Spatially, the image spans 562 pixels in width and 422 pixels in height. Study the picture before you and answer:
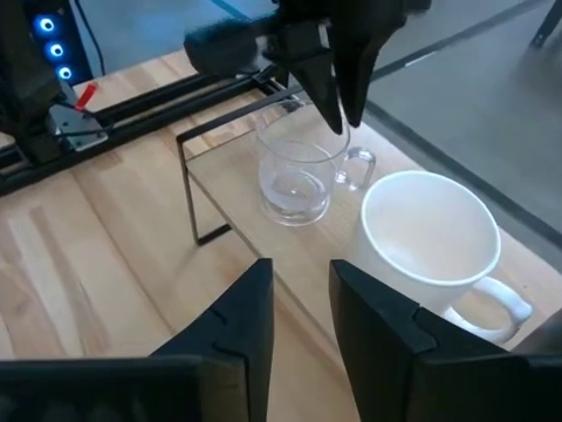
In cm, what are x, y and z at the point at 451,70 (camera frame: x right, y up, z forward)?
(110.8, 91.0, 247.7)

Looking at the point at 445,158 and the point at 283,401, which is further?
the point at 445,158

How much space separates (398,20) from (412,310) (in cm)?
22.1

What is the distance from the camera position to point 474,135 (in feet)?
6.818

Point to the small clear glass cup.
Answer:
[294, 182]

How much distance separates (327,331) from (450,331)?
0.744 feet

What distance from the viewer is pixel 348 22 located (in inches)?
9.44

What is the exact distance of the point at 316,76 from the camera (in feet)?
0.821

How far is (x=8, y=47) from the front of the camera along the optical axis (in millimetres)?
399

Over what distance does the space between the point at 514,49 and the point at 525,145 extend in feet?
3.530

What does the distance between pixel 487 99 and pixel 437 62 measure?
44.0 cm

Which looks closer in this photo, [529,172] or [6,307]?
[6,307]

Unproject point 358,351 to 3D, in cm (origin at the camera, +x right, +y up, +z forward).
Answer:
(1.7, -3.1, 8.5)

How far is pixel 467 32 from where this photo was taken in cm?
282.2

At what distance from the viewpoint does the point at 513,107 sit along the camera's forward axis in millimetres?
2258

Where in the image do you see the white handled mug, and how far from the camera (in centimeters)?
(430,239), 27.9 centimeters

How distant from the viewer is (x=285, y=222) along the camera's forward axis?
0.342 meters

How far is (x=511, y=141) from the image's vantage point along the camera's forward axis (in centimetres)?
206.4

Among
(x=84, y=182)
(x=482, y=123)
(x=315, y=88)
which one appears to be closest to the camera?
(x=315, y=88)
